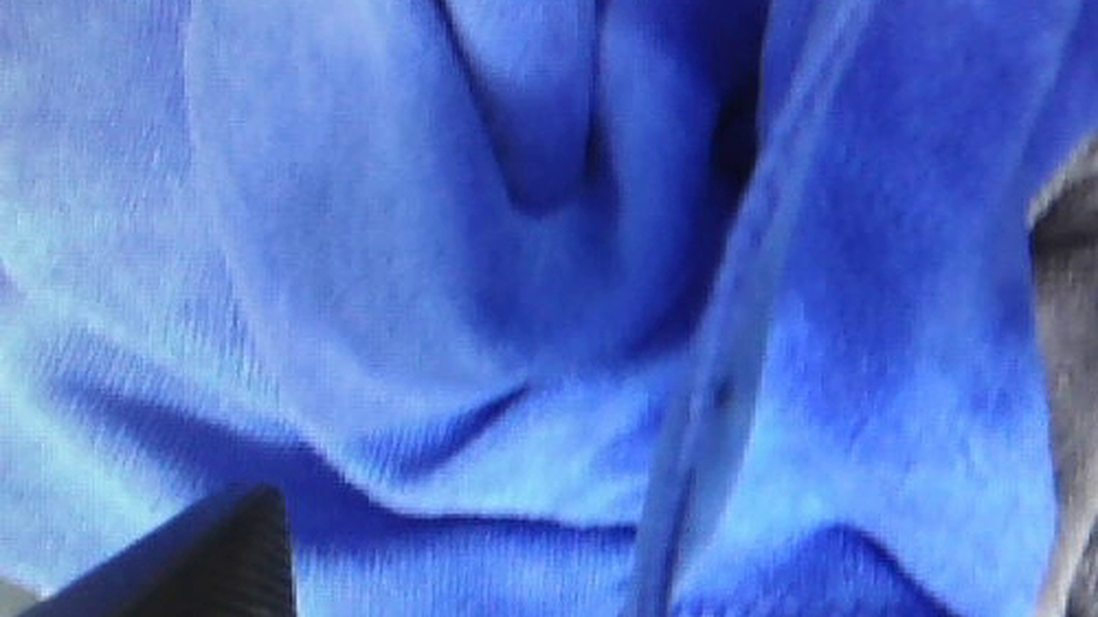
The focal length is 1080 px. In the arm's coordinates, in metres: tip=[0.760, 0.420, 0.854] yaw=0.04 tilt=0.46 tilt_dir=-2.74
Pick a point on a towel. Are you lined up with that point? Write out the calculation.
Towel: pixel (519, 178)
Where the gripper would land: (714, 530)
Gap right in the picture ≈ -0.037 m
Gap up in the picture ≈ 0.028 m
Picture right, in the arm's axes = (cos(yaw), sin(yaw)) = (cos(0.04), sin(0.04)) = (0.999, 0.040)
Picture up, in the arm's axes = (-sin(yaw), cos(yaw)) = (-0.040, 0.999)
Move = gap right × picture right + gap up × picture up = -0.037 × (0.999, 0.040) + 0.028 × (-0.040, 0.999) = (-0.038, 0.026) m
Target = tip + move = (0.760, 0.420) + (-0.038, 0.026) = (0.722, 0.446) m
Length of the move = √((-0.038)² + 0.026²) = 0.046 m
Lined up (within 0.02 m)? 0.046 ≥ 0.02, so no
